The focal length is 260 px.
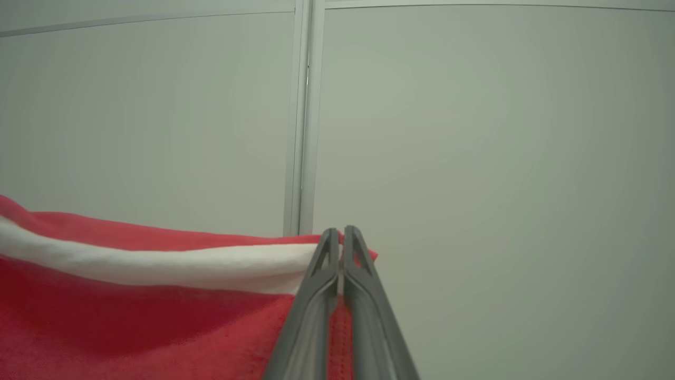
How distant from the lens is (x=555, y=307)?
0.533 m

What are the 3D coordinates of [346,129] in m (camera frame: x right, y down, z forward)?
(0.023, -0.192, 0.602)

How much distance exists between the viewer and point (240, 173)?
63.5cm

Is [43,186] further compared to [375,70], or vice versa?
[43,186]

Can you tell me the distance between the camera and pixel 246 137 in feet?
2.089

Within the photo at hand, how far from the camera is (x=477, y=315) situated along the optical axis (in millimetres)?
554

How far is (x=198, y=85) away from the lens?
65.8 centimetres

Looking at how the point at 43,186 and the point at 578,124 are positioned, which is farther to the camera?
the point at 43,186

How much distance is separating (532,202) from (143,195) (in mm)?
922

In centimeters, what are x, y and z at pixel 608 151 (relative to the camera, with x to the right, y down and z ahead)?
(57.5, -12.9, 52.5)

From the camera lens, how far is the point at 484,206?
0.557 metres

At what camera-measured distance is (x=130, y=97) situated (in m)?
0.680

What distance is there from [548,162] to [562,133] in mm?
70

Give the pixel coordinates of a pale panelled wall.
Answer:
(474,132)

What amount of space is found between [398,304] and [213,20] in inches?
32.98

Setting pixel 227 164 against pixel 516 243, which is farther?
pixel 227 164

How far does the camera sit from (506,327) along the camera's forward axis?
54.5cm

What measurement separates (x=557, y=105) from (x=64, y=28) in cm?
133.3
